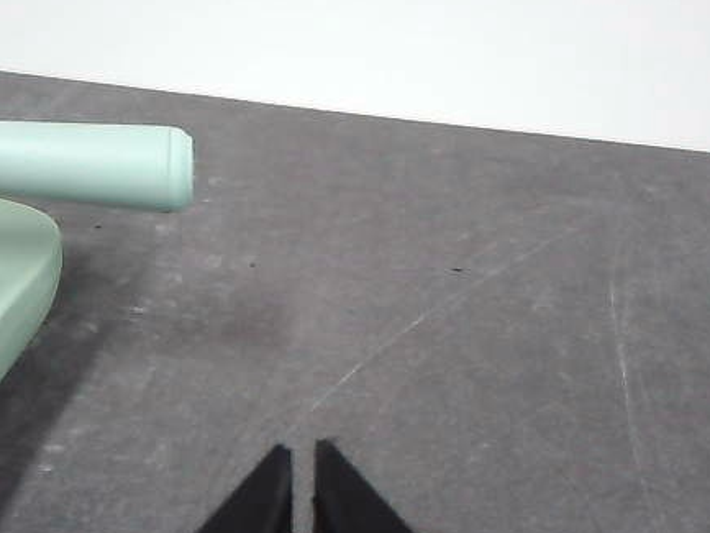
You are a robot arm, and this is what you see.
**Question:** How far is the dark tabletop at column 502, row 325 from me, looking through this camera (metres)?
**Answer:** Estimated at 0.414 m.

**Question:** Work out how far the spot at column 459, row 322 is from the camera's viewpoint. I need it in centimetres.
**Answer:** Maybe 41.1 cm.

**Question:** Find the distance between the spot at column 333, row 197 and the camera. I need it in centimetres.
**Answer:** It's roughly 53.9 cm from the lens.

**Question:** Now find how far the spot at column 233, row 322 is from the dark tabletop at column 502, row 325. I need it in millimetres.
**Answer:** Estimated: 148 mm.

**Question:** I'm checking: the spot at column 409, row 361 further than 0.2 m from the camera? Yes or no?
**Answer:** yes

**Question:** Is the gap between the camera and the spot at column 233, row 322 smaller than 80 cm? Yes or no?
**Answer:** yes

